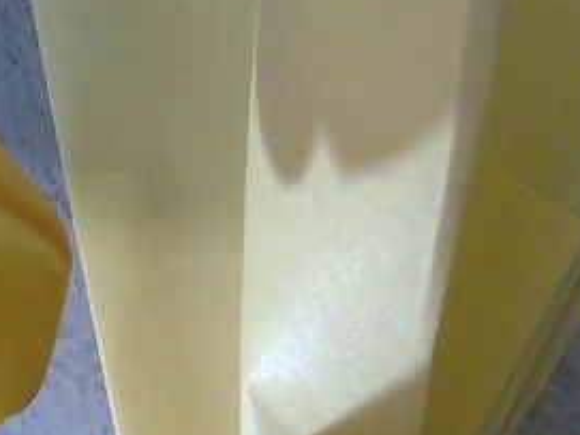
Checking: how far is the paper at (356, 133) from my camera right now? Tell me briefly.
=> It's about 3.4 in away.
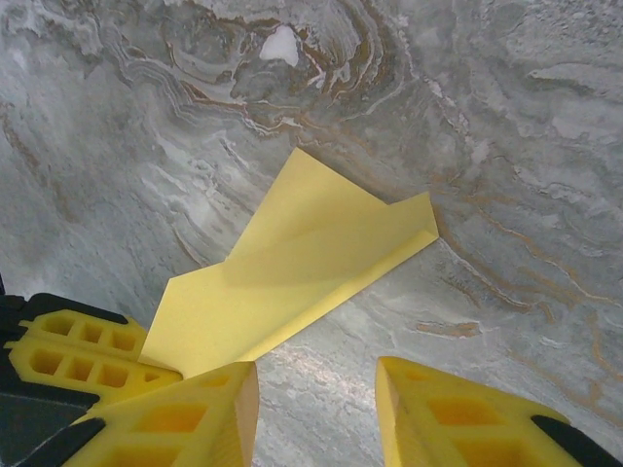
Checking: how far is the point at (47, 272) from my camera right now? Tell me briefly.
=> It's about 9.7 in away.
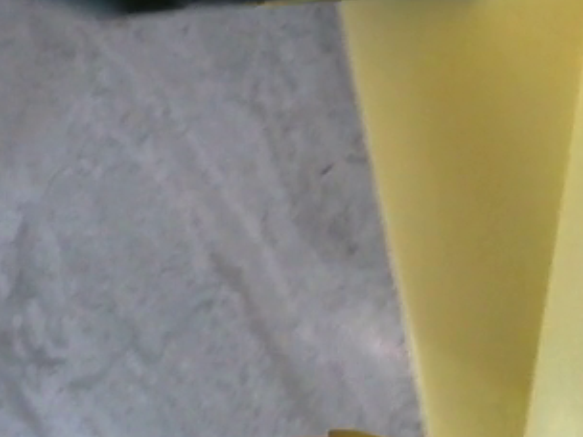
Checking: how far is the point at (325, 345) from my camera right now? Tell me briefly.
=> It's about 5.6 in away.
